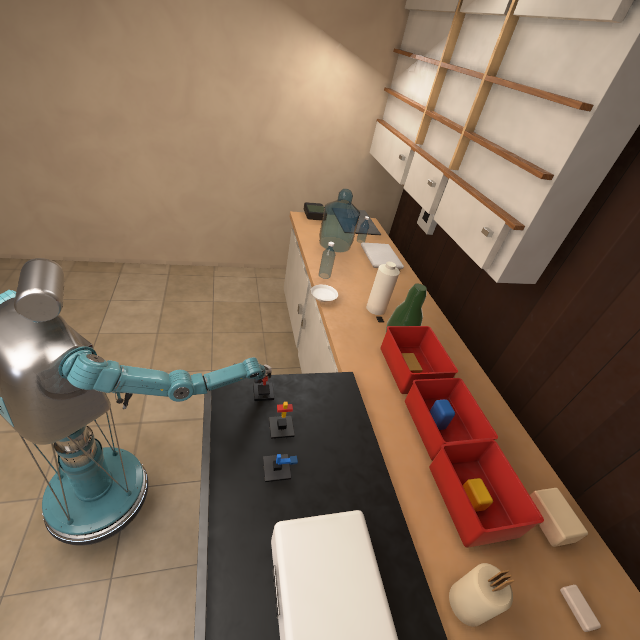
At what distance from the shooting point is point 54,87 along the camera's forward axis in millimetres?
2782

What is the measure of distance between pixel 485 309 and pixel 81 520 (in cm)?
273.8

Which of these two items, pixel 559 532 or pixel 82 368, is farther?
pixel 559 532

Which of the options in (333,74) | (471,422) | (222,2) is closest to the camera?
(471,422)

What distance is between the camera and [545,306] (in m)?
2.19

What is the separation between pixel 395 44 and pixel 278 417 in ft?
10.45

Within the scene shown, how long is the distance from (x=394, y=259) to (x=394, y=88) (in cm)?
155.2

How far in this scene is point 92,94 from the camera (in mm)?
2855

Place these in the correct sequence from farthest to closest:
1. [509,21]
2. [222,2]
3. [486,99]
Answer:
1. [222,2]
2. [486,99]
3. [509,21]

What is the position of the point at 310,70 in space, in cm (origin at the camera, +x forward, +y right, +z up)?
(304.0, -7.9, 207.5)

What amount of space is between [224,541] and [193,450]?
129.4 centimetres

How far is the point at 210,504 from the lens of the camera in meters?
1.28

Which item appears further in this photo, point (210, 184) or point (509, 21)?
point (210, 184)

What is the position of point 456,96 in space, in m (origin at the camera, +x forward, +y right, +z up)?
(2.334, 0.872, 1.427)

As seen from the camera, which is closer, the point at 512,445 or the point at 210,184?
the point at 512,445

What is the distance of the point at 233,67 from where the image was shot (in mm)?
2923

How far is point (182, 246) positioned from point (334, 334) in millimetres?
2434

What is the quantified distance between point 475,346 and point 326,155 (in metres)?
2.23

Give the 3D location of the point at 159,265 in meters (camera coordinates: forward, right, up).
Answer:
(3.883, -1.705, 0.579)

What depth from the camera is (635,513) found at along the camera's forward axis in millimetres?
1717

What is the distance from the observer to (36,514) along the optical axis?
1956 millimetres

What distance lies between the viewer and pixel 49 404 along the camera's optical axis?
3.874ft

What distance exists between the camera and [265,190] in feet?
11.86
